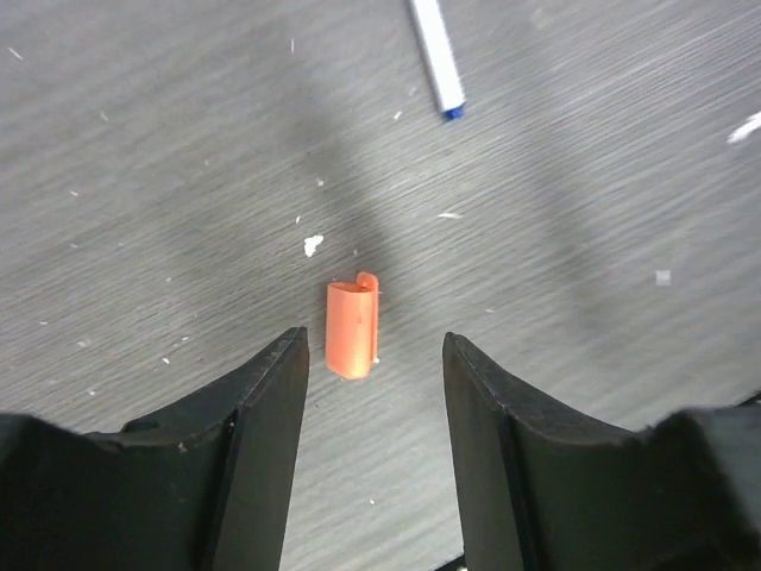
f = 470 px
Need to know how long the orange cap at [352, 302] is before moving on. (in centimetres) 4.1
open gripper how much for the orange cap at [352, 302] in centimetres? 2.2
Compute the depth of the small blue pen cap at [453, 113] in camera coordinates. (in centimetres) 20.2
